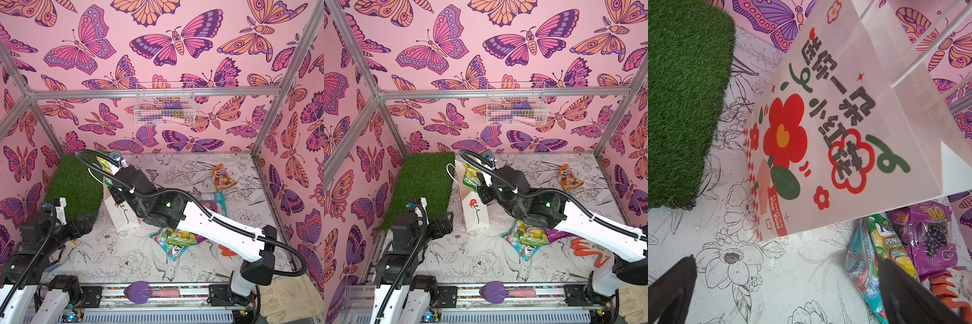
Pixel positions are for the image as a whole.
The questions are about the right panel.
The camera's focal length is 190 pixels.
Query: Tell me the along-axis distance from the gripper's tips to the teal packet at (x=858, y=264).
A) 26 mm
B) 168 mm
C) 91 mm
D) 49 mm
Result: B) 168 mm
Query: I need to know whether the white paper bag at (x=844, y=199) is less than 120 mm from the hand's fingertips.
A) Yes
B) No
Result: A) Yes
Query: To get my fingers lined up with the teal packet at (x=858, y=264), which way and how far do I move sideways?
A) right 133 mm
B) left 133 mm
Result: A) right 133 mm
